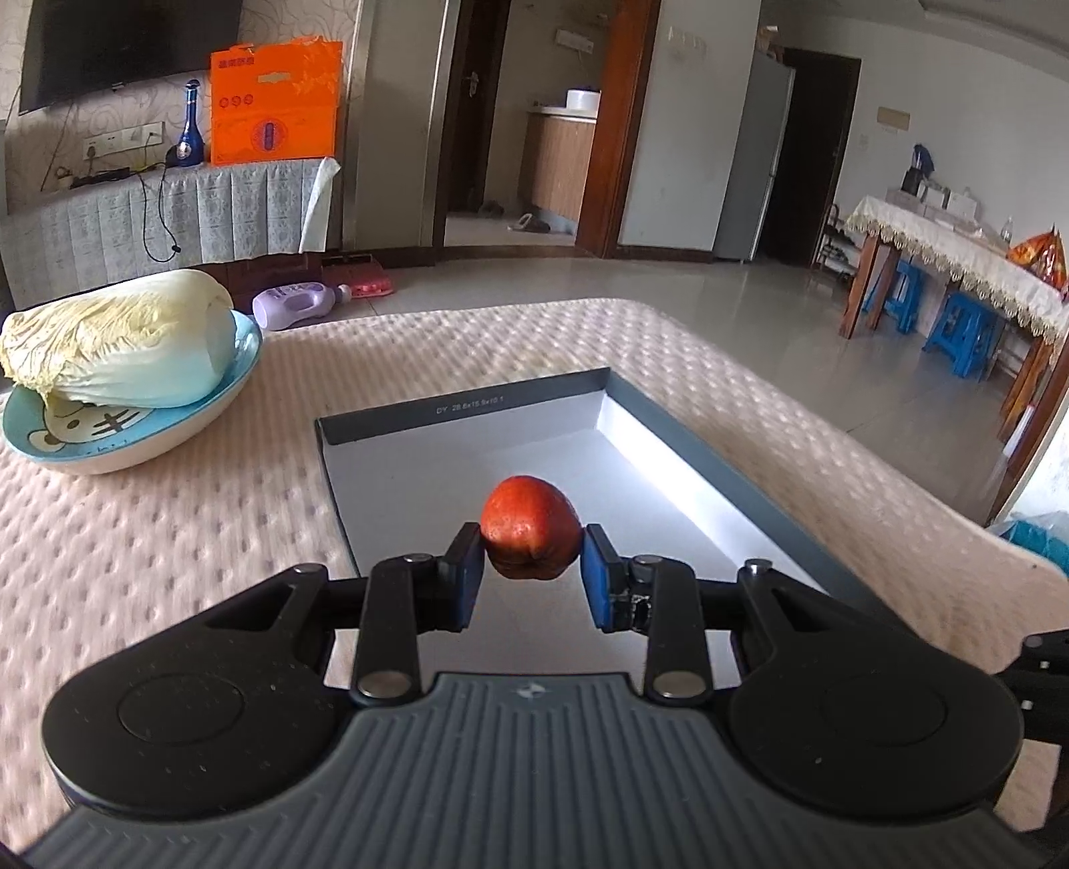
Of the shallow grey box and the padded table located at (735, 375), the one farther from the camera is the padded table.
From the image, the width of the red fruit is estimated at 0.03m.
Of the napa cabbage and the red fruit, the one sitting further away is the napa cabbage.
